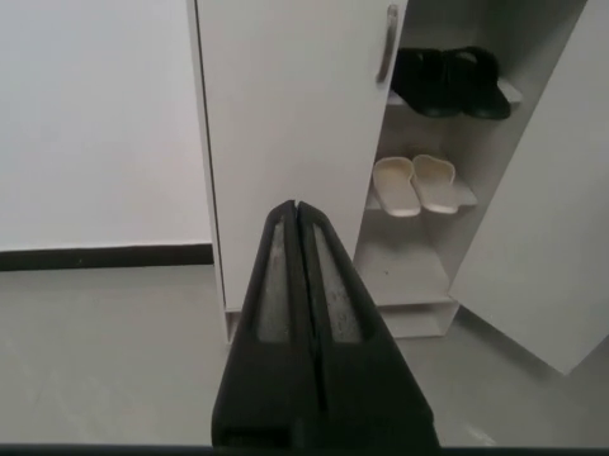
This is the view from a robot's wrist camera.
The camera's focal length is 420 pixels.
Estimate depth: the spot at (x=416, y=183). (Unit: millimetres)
about 802 mm
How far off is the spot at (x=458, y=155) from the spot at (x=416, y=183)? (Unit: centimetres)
about 12.8 cm
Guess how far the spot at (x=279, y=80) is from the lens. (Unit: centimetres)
about 50.6 cm
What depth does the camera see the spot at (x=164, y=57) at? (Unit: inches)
about 28.6 in
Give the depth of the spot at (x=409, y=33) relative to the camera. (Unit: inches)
about 30.4 in
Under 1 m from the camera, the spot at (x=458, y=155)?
yes
